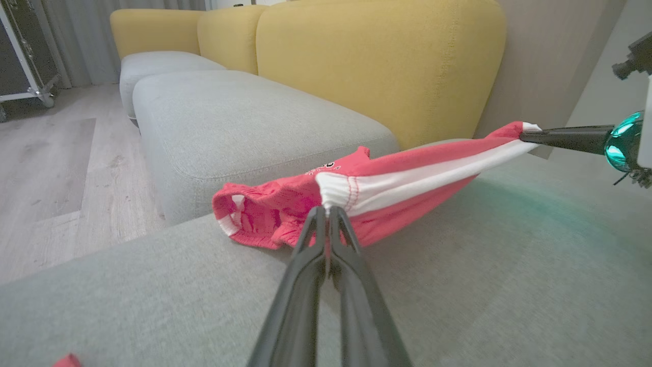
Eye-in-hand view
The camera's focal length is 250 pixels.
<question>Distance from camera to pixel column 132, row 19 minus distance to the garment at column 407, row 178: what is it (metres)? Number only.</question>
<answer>1.670</answer>
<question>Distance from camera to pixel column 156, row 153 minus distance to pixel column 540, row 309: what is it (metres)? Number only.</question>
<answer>0.371</answer>
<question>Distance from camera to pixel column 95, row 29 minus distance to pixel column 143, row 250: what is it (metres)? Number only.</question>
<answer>1.991</answer>
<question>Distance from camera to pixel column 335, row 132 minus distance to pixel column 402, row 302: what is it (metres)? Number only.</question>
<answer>0.401</answer>
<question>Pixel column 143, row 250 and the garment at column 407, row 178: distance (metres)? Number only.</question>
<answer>0.242</answer>
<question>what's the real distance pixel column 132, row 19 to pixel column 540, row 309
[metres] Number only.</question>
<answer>2.724</answer>
